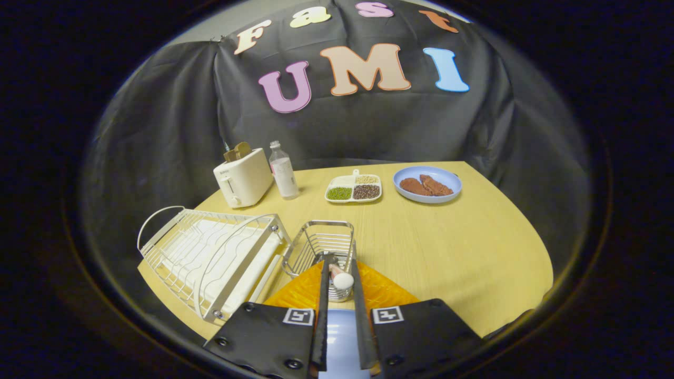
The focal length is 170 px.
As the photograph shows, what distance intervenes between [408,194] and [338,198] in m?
0.19

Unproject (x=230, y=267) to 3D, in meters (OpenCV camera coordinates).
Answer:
(-0.235, 0.174, 0.288)

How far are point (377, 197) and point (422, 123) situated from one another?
512 millimetres

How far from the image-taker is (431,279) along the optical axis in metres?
0.22

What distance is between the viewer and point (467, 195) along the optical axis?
396 mm

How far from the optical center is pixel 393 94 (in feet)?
2.00

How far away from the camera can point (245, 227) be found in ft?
1.33

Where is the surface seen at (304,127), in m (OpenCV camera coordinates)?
(-0.177, -0.399, 0.793)

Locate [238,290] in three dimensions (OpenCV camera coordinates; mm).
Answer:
(-188, 201, 234)

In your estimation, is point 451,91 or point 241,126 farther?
point 241,126

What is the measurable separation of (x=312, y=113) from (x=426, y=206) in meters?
0.70

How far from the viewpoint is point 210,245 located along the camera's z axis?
34.7cm

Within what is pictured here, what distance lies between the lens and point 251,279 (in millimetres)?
250

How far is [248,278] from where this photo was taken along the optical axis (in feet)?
0.83

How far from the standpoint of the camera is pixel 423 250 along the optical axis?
11.12 inches

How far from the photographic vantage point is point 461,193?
0.41m

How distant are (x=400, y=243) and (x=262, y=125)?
0.94 m

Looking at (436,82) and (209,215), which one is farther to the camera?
(436,82)

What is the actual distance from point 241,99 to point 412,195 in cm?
105.3

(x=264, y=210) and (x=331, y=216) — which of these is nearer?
(x=331, y=216)

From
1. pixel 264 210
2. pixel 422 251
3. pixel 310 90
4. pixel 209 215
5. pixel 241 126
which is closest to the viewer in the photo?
pixel 422 251

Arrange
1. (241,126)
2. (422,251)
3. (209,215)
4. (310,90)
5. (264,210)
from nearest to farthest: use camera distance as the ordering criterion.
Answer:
1. (422,251)
2. (209,215)
3. (264,210)
4. (310,90)
5. (241,126)

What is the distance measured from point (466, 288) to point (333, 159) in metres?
0.82
